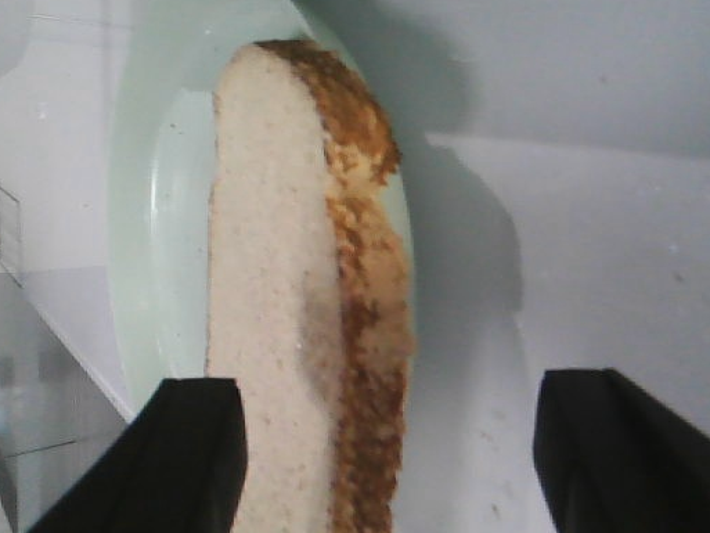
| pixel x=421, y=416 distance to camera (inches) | 6.6 |
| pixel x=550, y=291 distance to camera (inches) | 5.4 |
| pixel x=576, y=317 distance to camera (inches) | 5.2 |
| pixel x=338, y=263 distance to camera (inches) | 5.2 |
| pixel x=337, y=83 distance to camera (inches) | 5.2 |
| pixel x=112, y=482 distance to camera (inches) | 3.9 |
